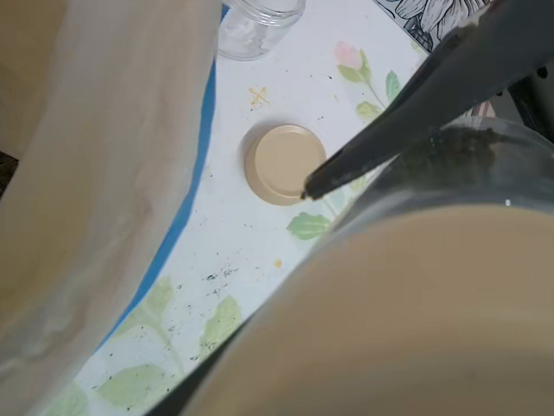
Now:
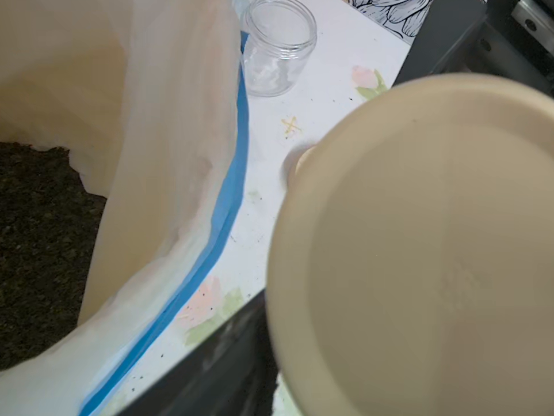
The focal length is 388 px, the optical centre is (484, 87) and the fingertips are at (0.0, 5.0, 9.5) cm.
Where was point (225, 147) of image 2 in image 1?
[179, 179]
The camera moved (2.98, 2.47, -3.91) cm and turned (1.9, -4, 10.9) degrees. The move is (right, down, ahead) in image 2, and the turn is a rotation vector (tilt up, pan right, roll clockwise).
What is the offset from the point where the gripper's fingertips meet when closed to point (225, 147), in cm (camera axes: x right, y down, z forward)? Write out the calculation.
In image 1: (179, 179)
Lens distortion: small
Corrected for the turn = (179, 179) rotated by (-1.9, 4, -10.9) degrees = (240, 239)
Parallax in y = 239 - 147 = 92 px
Pixels from centre = 239 - 87 = 152 px
Depth = (focal length × move down - pixels from centre × move ahead) / parallax = (388 × 2.47 - 152 × (-3.91)) / 92 = (958.36 - (-594.32)) / 92 = 1552.68 / 92 = 16.9 cm
Right of the camera ≈ -11.3 cm
Down from the camera ≈ 2.4 cm
Offset = (right, down, depth) - fingertips = (-11.3, 2.4, 16.9) - (0.0, 5.0, 9.5) = (-11.3, -2.6, 7.4) cm
Is that point where the fingertips would close? no
